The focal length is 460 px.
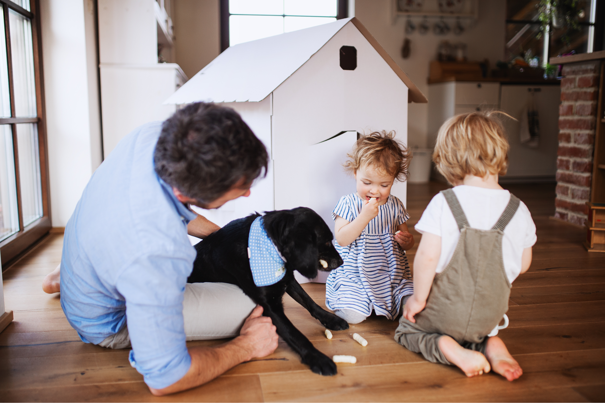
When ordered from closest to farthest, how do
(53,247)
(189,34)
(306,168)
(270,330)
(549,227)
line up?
1. (270,330)
2. (306,168)
3. (53,247)
4. (549,227)
5. (189,34)

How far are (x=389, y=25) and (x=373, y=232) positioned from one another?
3.59 meters

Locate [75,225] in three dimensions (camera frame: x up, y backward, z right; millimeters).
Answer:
(-52, -1003, -494)

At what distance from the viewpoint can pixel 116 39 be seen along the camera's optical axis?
2596 mm

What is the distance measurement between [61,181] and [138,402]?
1.87 metres

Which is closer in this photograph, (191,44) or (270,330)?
(270,330)

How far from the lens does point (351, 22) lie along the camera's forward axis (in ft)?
5.45

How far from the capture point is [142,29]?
262cm

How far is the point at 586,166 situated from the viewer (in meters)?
2.59

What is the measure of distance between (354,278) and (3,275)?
1.32 m

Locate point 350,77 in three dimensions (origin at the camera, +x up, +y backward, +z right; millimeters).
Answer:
(457, -1698, 176)

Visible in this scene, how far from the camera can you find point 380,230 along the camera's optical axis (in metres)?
1.51

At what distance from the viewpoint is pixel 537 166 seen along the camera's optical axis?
4449 mm

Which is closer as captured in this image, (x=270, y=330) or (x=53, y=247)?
(x=270, y=330)

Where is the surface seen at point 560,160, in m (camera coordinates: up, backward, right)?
(0.25, -2.81, 1.57)

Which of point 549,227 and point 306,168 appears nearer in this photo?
point 306,168

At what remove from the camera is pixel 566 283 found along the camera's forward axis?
1.71m

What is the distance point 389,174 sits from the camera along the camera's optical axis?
1.41 meters

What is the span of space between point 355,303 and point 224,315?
0.40 m

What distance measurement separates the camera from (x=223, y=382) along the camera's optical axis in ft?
3.34

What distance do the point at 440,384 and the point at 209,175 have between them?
685mm

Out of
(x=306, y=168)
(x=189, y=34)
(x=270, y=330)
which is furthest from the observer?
(x=189, y=34)

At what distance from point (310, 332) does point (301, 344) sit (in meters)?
0.19
